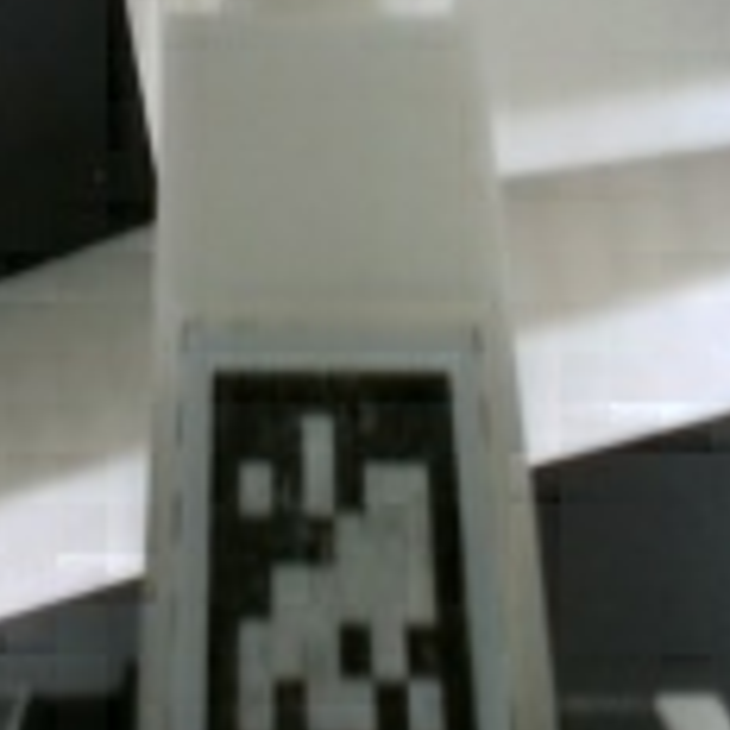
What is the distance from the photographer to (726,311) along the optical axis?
154mm

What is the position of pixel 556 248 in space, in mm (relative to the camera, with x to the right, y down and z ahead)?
(30, -10, 158)

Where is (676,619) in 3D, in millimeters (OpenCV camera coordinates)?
(76, 35, 256)

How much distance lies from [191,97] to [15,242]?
112 mm

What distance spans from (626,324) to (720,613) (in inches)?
4.62

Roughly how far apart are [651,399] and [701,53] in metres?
0.038

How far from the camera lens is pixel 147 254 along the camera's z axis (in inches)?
7.02

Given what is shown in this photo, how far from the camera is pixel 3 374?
17.7cm

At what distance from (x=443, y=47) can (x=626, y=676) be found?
20.0cm

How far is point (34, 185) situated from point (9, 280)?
15 mm

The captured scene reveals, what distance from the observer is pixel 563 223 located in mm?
159

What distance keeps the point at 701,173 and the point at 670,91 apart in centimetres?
2.3

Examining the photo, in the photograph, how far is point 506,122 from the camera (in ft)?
0.447

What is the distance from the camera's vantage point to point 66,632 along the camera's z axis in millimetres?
248

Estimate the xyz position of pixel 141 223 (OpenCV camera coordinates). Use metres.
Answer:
(-0.041, -0.015, 0.181)

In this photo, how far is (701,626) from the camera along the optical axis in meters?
0.258

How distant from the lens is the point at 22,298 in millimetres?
182

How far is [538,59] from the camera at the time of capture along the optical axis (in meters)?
0.138
